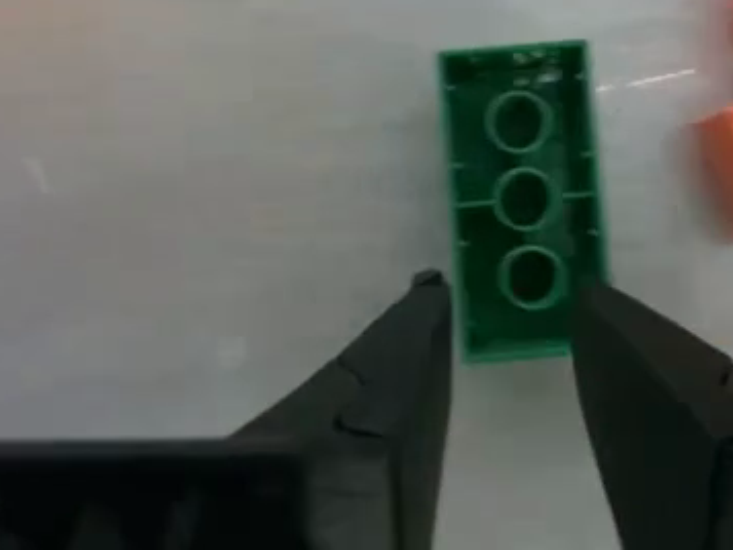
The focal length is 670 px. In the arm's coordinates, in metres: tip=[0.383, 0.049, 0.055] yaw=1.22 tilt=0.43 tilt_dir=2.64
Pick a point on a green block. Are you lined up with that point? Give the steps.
Green block: at (520, 198)
Where the gripper would land: (500, 292)
Error right in the image ~ 0.004 m
Error up in the image ~ 0.018 m
Image right, in the arm's axes = (cos(yaw), sin(yaw)) = (cos(1.22), sin(1.22)) = (0.344, 0.939)
Image up, in the arm's axes = (-sin(yaw), cos(yaw)) = (-0.939, 0.344)
Move = error right * image right + error up * image up = 0.004 * (0.344, 0.939) + 0.018 * (-0.939, 0.344) = (-0.016, 0.010) m
Target = tip + move = (0.383, 0.049) + (-0.016, 0.010) = (0.367, 0.059) m
Distance to move = sqrt((-0.016)**2 + 0.010**2) = 0.019 m
Lined up (within 0.02 m)? 0.019 < 0.02, so yes
